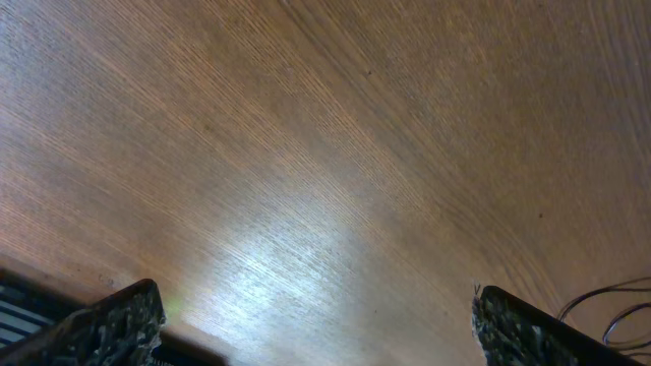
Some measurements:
### Give me the difference in range between the spot at pixel 522,212 and the spot at pixel 176,65, the first being farther.
1) 171 millimetres
2) 113 millimetres
2) 113 millimetres

### Is the spot at pixel 119,347 farther from the camera than the spot at pixel 599,88, or is it the other way around?
1) the spot at pixel 119,347
2) the spot at pixel 599,88
2) the spot at pixel 599,88

### Find the distance between the spot at pixel 99,212 and the camera.
1) 265 millimetres
2) 397 millimetres
1) 265 millimetres

### what is distance of the spot at pixel 315,79 to the camera
1) 470 millimetres
2) 333 millimetres
3) 236 millimetres
3) 236 millimetres

### Find out if the spot at pixel 569,72 is farther than 100 millimetres from the camera
1) Yes
2) No
1) Yes

### Based on this photo, what's the distance between the spot at pixel 569,72 and the spot at pixel 599,88?
1) 37 millimetres
2) 54 millimetres
1) 37 millimetres

